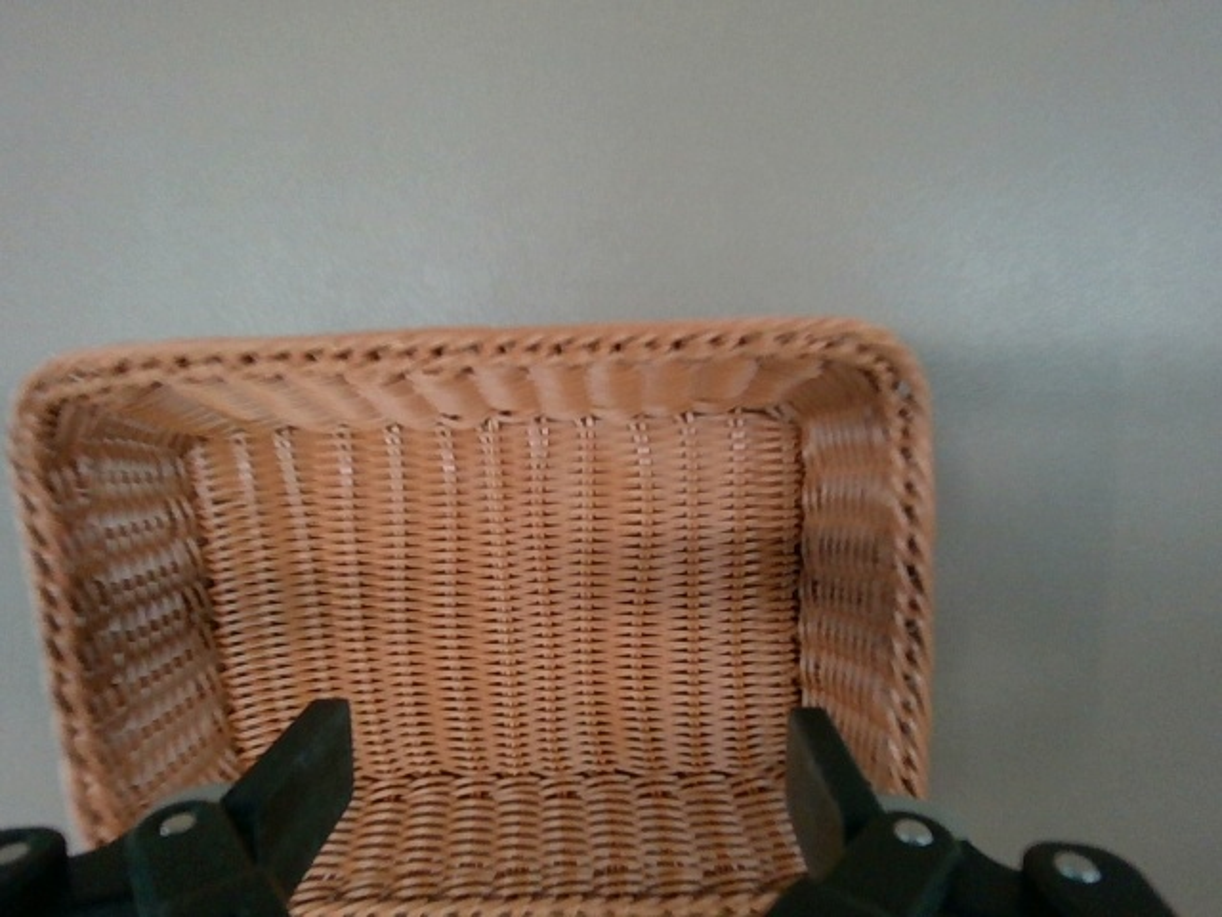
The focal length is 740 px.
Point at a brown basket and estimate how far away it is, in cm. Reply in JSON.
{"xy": [480, 352], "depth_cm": 27.2}
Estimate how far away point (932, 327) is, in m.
0.329
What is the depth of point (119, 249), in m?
0.325
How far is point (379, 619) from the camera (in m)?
0.346
